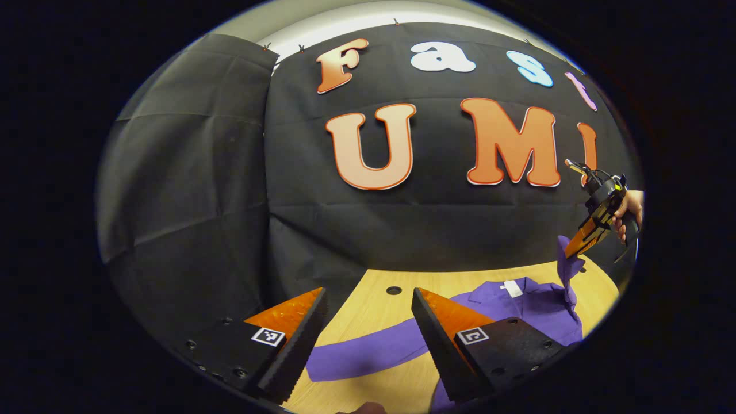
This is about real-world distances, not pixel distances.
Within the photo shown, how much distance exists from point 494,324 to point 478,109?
636 mm

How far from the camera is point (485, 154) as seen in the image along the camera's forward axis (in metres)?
0.47

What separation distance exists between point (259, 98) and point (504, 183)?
1.08 meters

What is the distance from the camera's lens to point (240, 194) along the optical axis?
23.11 inches

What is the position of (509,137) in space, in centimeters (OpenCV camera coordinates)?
(45.4, -26.8, 41.2)

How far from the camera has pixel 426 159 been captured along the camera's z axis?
0.55m

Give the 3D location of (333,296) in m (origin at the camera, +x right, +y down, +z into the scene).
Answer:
(-0.169, 0.487, 0.827)

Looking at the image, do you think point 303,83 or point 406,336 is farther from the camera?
point 303,83

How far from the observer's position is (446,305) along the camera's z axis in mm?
110

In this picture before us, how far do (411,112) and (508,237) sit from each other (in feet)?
2.05

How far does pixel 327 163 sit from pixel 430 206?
0.43m

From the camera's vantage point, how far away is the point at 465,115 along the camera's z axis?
1.484 feet

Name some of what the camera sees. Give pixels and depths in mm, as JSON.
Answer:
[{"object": "black cloth wall", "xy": [230, 202], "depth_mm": 537}]

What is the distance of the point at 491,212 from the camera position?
0.54m

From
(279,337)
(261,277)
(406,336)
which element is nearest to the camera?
(279,337)

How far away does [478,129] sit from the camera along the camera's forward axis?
448 mm

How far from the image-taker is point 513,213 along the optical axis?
512 millimetres

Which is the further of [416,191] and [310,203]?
[310,203]
